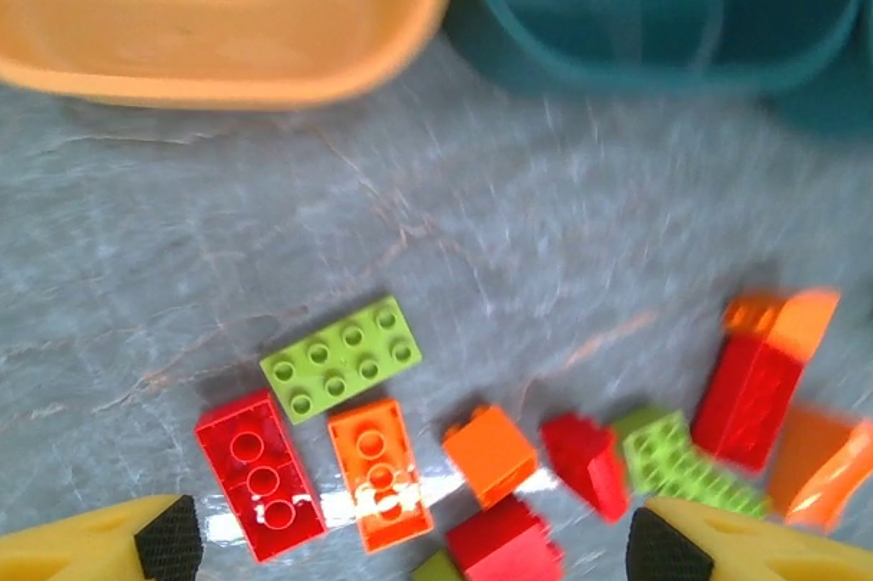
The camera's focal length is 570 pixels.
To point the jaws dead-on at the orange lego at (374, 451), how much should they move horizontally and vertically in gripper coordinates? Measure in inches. left by 0.7 inches, down by 3.6 inches
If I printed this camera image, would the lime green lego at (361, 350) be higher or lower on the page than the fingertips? higher
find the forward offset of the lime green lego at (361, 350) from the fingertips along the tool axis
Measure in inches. about 5.6 inches
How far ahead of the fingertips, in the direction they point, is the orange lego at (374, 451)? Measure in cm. about 12.9 centimetres
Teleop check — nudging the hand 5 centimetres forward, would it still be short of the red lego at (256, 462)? yes
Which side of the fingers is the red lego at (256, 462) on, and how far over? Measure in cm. left by 6.5 centimetres
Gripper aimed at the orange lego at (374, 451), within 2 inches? no
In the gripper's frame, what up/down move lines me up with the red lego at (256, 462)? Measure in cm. down by 8.4 centimetres
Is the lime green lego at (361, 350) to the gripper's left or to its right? left
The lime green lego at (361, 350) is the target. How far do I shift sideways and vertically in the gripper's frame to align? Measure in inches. left by 0.9 inches, down by 1.9 inches
